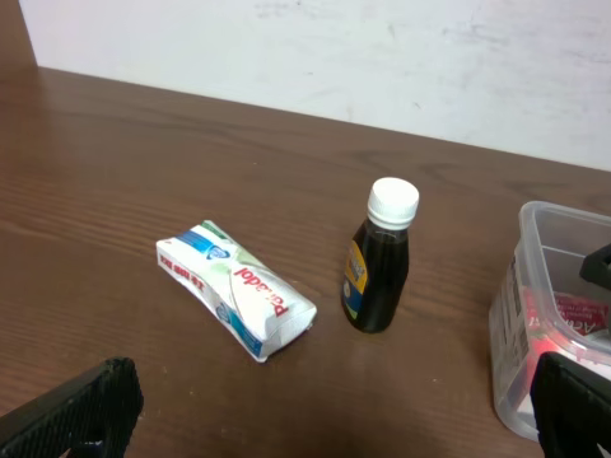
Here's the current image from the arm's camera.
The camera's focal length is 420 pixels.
Compared with the jaws, the container at (565,233) is off to the right.
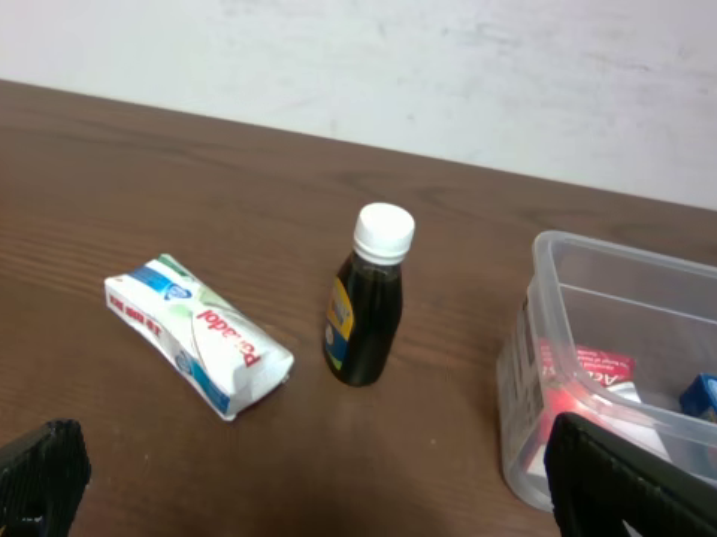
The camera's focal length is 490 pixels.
Compared with the jaws, the container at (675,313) is off to the right.
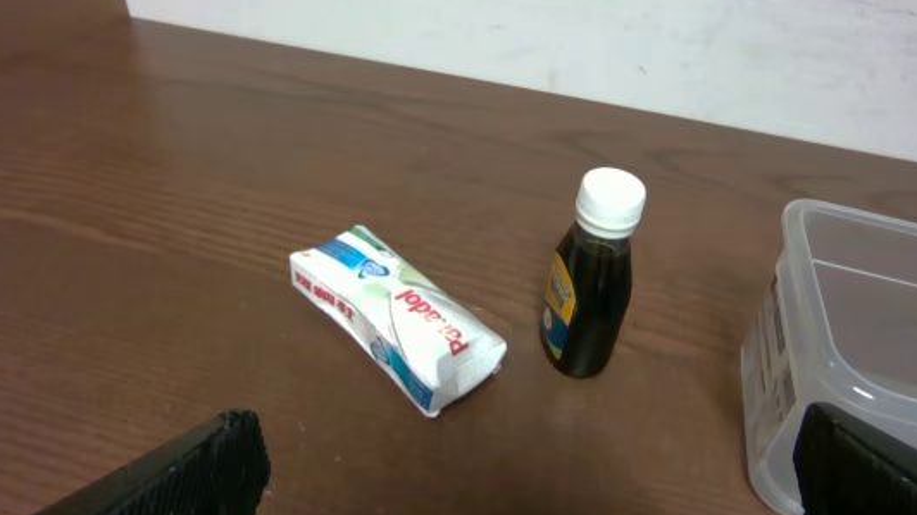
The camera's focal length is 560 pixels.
Compared with the jaws, the container at (910,329) is off to the right.
